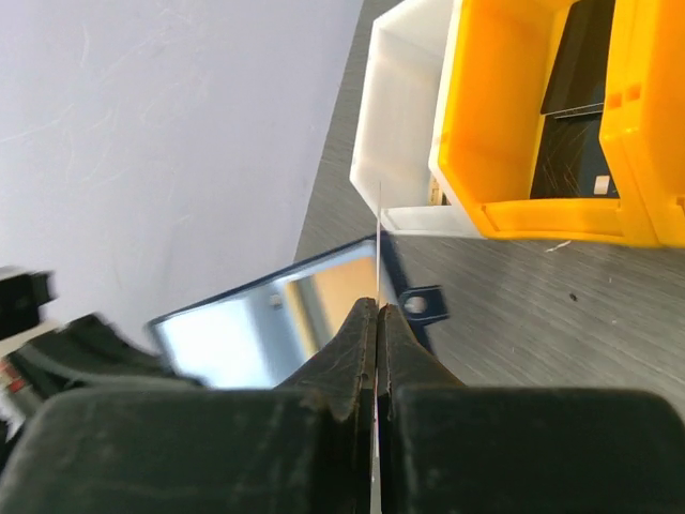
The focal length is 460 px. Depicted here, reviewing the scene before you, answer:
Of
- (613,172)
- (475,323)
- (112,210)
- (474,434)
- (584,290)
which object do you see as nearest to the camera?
(474,434)

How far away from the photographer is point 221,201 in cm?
69.6

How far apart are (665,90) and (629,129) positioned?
2.4cm

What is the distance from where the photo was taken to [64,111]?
1.923 feet

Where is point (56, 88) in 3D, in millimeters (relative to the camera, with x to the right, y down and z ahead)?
(-335, -198, 576)

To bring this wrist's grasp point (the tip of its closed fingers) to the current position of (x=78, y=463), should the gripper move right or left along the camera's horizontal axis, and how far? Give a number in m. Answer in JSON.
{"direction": "left", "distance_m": 0.030}

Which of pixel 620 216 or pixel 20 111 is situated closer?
pixel 620 216

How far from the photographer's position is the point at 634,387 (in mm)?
238

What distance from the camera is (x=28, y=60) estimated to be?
55.7 cm

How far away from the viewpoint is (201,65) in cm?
62.5

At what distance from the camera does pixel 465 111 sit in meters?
0.285

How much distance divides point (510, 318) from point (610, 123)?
167 mm

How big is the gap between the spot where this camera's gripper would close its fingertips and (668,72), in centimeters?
15.8

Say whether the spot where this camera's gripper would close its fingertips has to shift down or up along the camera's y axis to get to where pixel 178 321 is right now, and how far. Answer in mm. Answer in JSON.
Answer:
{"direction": "down", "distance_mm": 21}

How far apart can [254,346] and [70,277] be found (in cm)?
48.9

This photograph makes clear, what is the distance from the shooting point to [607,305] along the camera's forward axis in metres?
0.255

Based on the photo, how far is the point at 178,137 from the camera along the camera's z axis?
25.38 inches

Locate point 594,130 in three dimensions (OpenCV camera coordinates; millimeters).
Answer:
(154, -77, 267)

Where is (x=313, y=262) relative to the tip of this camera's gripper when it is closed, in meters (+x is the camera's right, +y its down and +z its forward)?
(-0.028, -0.014, 0.116)

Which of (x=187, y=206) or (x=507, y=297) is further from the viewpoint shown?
(x=187, y=206)

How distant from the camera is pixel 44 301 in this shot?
0.349 m

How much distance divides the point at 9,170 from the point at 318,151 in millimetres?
388

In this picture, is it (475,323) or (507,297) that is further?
(475,323)

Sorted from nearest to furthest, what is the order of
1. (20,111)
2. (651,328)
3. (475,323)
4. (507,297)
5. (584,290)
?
(651,328) → (584,290) → (507,297) → (475,323) → (20,111)

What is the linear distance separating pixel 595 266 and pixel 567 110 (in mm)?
98

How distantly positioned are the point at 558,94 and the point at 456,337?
194 millimetres

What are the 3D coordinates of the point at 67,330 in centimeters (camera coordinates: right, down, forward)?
(-18.1, 4.9, 32.5)
